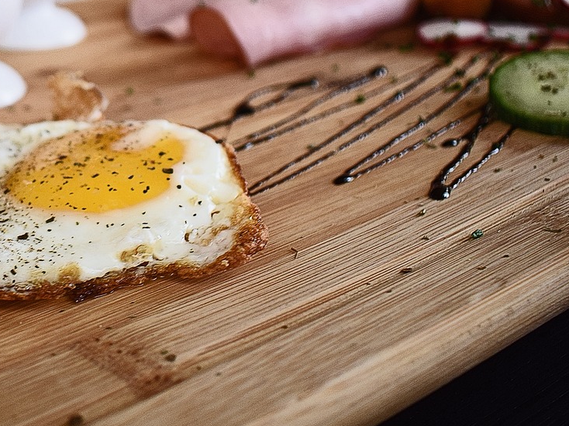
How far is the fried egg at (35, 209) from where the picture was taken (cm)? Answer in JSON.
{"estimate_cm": 30.8}

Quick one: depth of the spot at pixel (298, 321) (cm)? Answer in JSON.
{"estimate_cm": 27.9}

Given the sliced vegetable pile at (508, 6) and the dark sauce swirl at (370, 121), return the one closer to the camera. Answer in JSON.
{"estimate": "dark sauce swirl"}

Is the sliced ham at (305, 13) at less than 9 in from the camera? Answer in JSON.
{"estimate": false}

